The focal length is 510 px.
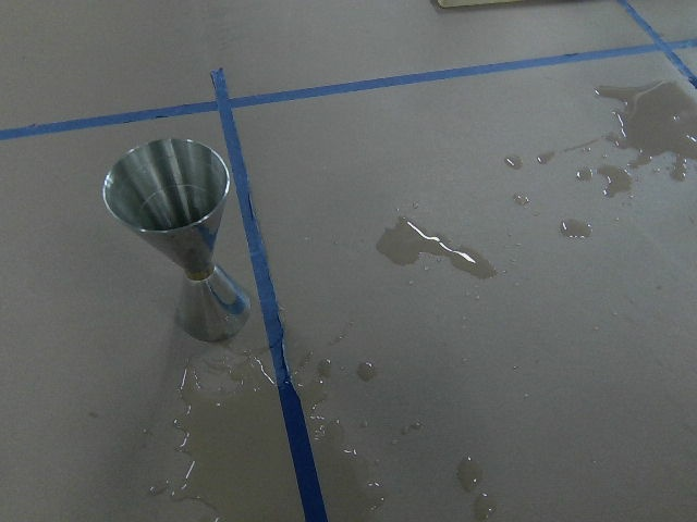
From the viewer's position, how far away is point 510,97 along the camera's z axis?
16.19 inches

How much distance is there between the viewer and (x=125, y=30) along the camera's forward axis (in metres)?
0.42

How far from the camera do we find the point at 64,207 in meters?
0.33

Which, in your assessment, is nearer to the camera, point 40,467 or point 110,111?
point 40,467

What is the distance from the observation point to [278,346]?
28.9cm

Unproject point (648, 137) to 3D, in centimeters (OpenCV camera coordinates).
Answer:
(23.7, -10.0, 39.9)

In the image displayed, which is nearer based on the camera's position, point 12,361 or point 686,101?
point 12,361

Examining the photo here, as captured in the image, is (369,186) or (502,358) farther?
(369,186)

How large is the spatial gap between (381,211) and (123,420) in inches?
7.83

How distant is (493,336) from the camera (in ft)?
0.99

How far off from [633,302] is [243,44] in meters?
0.35

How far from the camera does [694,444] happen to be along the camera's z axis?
0.910 ft

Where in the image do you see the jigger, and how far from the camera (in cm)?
(180, 218), 23.0 cm

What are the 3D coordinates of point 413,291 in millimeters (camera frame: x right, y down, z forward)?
(40, 17, 314)

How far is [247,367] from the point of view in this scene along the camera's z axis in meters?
0.28

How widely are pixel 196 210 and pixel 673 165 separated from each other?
35.7 centimetres

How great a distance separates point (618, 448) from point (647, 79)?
0.33 metres

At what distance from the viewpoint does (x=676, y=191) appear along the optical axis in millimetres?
371
